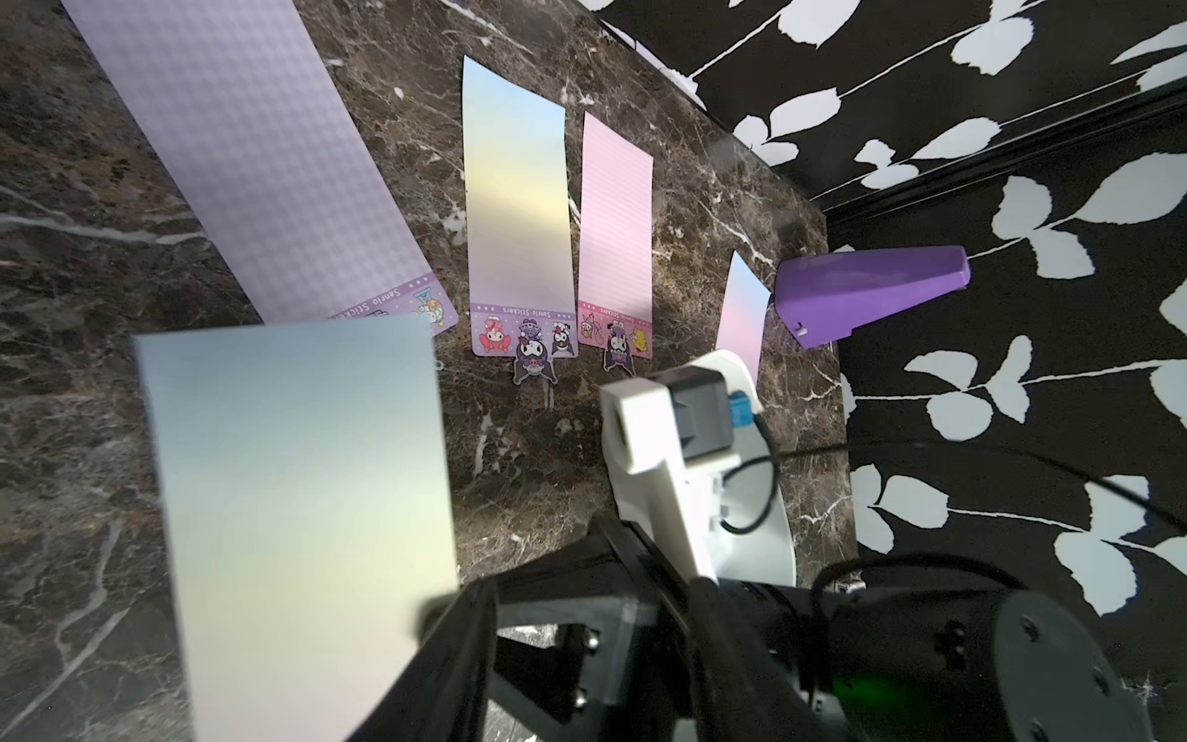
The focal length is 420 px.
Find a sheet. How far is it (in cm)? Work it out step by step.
Location: (216, 70)
Edges: (190, 205), (345, 109)
Span in pixels = √((345 - 190)² + (205 - 109)²) = 182 px
Physical span ≈ 9.7 cm
Depth = focal length · physical span / span in pixels = 420 · 9.7 / 182 = 22.4 cm
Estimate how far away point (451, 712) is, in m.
0.07
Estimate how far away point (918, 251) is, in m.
0.50
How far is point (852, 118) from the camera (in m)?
0.58
